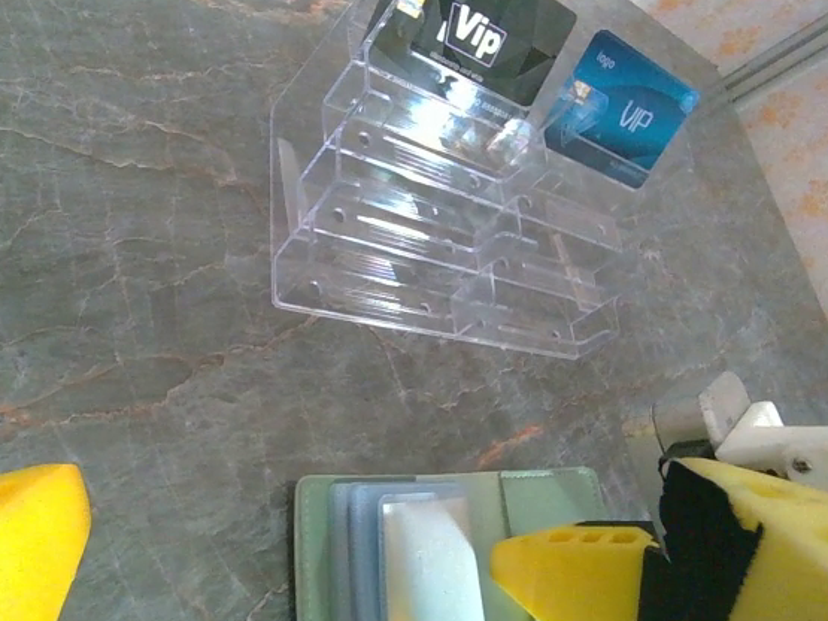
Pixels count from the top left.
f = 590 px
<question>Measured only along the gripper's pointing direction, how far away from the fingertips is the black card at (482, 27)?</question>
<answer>18.7 centimeters</answer>
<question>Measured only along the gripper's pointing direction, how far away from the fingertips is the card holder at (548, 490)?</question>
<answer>14.1 centimeters</answer>
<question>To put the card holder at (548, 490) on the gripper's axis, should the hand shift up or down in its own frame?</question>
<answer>down</answer>
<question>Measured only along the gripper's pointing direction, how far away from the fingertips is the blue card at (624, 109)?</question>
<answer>22.5 centimeters</answer>
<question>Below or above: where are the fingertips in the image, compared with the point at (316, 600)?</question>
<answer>above</answer>
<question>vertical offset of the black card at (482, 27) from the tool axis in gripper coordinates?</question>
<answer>up by 5.9 centimeters</answer>
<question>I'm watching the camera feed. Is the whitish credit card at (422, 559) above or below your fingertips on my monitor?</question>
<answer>below</answer>
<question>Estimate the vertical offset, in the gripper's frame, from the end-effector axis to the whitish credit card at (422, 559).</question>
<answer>down by 12.4 centimeters</answer>
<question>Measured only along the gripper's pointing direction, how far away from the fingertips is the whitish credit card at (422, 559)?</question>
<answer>8.6 centimeters</answer>
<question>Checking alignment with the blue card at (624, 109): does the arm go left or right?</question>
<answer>right</answer>
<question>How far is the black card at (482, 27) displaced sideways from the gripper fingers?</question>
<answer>right by 4.4 centimeters</answer>
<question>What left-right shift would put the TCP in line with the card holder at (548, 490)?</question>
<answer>right by 8.7 centimeters</answer>
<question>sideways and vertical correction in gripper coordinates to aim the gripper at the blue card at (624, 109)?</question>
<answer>right by 12.3 centimeters / up by 2.0 centimeters</answer>
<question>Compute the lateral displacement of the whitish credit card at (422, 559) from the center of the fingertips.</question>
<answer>right by 2.1 centimeters</answer>
